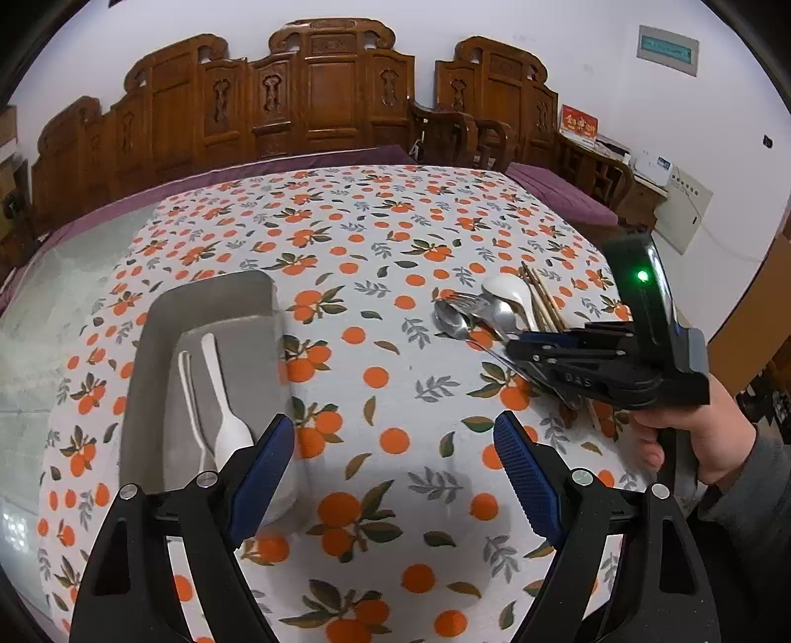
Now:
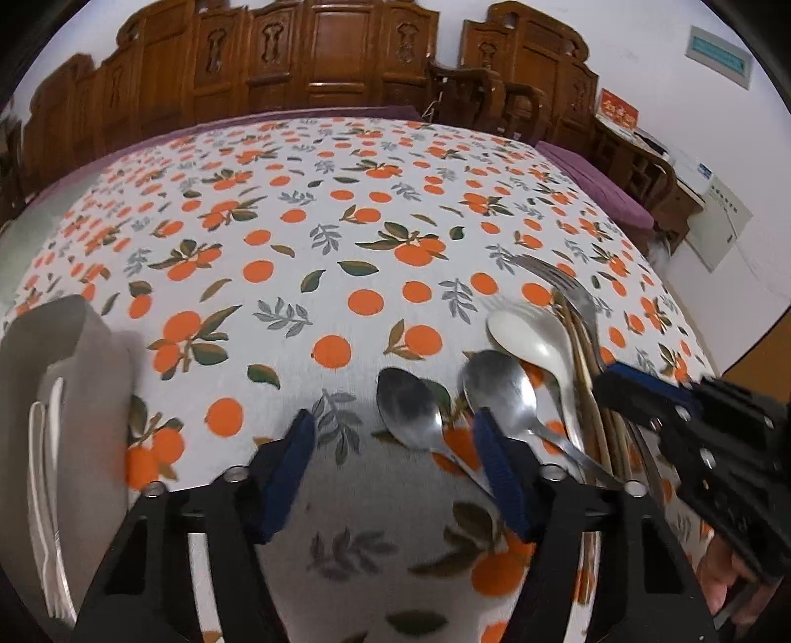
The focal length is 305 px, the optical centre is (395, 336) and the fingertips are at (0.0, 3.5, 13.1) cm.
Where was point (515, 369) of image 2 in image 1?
[500, 303]
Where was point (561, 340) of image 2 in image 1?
[524, 289]
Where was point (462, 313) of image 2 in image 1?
[468, 283]
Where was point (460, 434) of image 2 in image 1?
[477, 333]
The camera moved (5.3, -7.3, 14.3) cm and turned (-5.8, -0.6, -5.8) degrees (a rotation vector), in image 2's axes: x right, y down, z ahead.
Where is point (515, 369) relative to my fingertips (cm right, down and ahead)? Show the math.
Match in image 1: (500, 303)
Lens distortion: small
With the camera's turn undone = (500, 303) rotated by (5.8, 0.6, 5.8) degrees = (510, 282)
Shift in y = 282 - 369 = -87 px
Pixels from centre = 282 - 336 = -54 px
Depth = (focal length * move down - pixels from centre * move ahead) / shift = (305 * (-7.3) - (-54) * 14.3) / (-87) = (-2226.5 - (-772.2)) / (-87) = -1454.3 / (-87) = 16.7 cm
Right of the camera ~ 7.1 cm
Down from the camera ~ 1.9 cm
Offset = (right, down, depth) - fingertips = (7.1, 1.9, 16.7) - (0.0, 3.5, 13.1) = (7.1, -1.6, 3.6) cm
Between the fingers? no
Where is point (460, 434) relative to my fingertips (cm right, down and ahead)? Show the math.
Match in image 1: (477, 333)
Lens distortion: small
With the camera's turn undone = (477, 333) rotated by (5.8, 0.6, 5.8) degrees = (482, 311)
Shift in y = 311 - 434 = -123 px
Pixels from centre = 311 - 336 = -25 px
Depth = (focal length * move down - pixels from centre * move ahead) / shift = (305 * (-7.3) - (-25) * 14.3) / (-123) = (-2226.5 - (-357.5)) / (-123) = -1869 / (-123) = 15.2 cm
Right of the camera ~ 3.4 cm
Down from the camera ~ 5.1 cm
Offset = (right, down, depth) - fingertips = (3.4, 5.1, 15.2) - (0.0, 3.5, 13.1) = (3.4, 1.6, 2.1) cm
Between the fingers? no
